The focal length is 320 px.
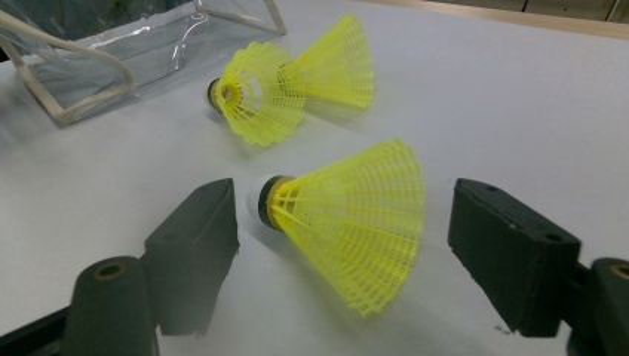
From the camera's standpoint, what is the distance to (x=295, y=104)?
0.780 ft

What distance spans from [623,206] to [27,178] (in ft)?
1.164

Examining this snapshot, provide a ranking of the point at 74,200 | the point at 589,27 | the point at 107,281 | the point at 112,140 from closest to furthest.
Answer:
the point at 107,281
the point at 74,200
the point at 112,140
the point at 589,27

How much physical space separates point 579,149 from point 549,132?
1.8 centimetres

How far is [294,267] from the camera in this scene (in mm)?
149

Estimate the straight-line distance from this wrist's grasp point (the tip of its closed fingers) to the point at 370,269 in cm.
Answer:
4.4

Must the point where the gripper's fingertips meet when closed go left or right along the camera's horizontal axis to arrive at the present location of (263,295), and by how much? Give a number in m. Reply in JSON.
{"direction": "left", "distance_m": 0.031}

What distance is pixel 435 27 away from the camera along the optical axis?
1.085 feet

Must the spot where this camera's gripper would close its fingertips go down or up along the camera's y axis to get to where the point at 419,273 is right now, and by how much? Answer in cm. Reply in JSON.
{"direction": "down", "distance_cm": 3.3}

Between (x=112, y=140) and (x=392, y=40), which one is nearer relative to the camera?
(x=112, y=140)

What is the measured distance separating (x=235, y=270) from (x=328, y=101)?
151mm

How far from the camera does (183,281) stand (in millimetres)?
66

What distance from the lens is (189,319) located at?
6.8 centimetres

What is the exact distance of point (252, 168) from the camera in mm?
204

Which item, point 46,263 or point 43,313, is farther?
point 46,263

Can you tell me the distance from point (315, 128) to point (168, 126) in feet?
0.387

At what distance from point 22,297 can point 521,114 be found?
30.0 centimetres

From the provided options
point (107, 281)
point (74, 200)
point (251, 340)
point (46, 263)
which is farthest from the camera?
point (74, 200)

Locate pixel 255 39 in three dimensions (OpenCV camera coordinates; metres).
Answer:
(-0.066, -0.159, 0.366)

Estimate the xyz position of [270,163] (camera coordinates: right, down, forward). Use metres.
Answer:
(-0.027, -0.009, 0.205)

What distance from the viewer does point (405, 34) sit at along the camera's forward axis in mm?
326

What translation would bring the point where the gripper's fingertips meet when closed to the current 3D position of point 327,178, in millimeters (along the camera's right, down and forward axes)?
(-3, -8, 27)

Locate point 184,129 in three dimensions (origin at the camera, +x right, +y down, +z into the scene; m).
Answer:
(-0.099, -0.038, 0.247)

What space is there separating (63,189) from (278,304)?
0.175 m

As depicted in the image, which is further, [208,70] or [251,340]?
[208,70]

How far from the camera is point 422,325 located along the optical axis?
124mm

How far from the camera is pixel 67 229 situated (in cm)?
18.4
